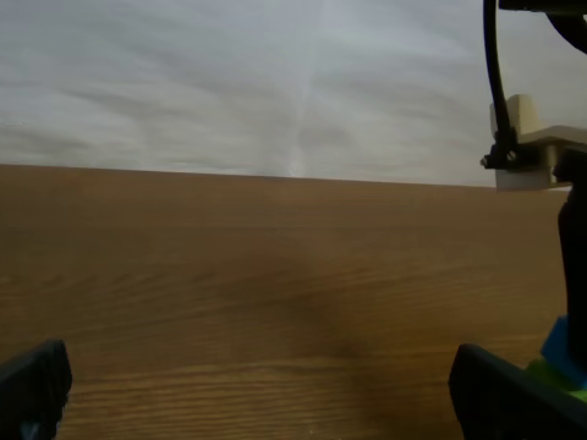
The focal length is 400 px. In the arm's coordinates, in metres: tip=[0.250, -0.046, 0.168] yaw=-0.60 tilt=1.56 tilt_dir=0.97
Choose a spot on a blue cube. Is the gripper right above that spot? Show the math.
Blue cube: at (558, 346)
Spot straight below the gripper: below the image
Gap right in the image ~ 0.179 m
Gap up in the image ~ 0.108 m
Image right, in the arm's axes = (cos(yaw), sin(yaw)) = (cos(-0.60), sin(-0.60)) = (0.825, -0.565)
Image up, in the arm's axes = (-sin(yaw), cos(yaw)) = (0.565, 0.825)
Move = gap right * image right + gap up * image up = 0.179 * (0.825, -0.565) + 0.108 * (0.565, 0.825) = (0.209, -0.012) m
Goal = tip + move = (0.250, -0.046) + (0.209, -0.012) = (0.459, -0.058) m
Distance to move = sqrt(0.209**2 + (-0.012)**2) = 0.209 m
Lined up (within 0.02 m)? 0.209 >= 0.02, so no
